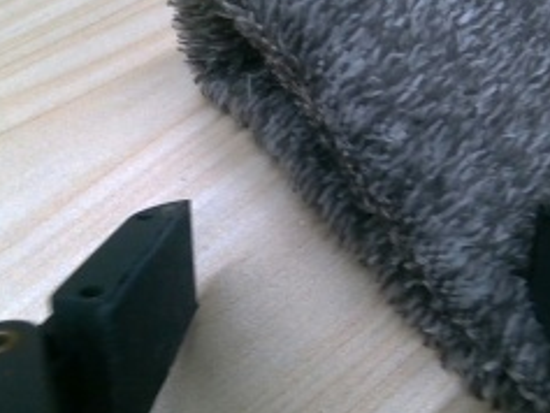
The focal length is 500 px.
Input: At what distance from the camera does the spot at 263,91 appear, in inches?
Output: 4.2
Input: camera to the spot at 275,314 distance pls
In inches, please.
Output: 4.2
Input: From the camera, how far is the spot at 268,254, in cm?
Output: 11.4
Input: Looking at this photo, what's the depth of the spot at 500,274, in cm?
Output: 8.4
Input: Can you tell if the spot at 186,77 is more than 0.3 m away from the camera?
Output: no
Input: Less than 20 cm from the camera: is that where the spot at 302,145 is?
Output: yes
